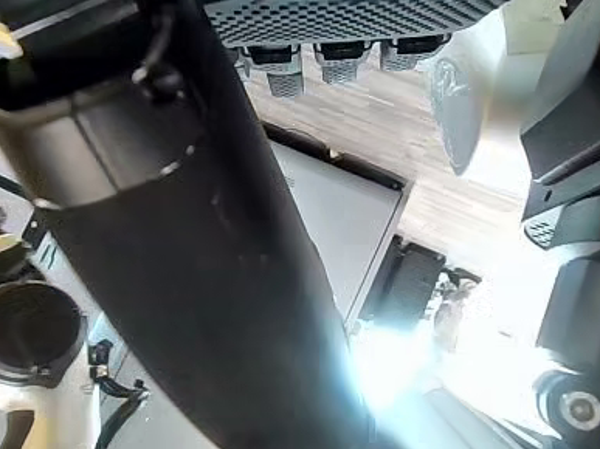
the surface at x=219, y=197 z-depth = 6.1 centimetres.
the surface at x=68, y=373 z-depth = 31.6 centimetres.
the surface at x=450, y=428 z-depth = 10.9 centimetres.
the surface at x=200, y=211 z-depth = 6.1 centimetres.
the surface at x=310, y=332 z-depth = 7.9 centimetres.
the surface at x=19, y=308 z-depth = 29.9 centimetres.
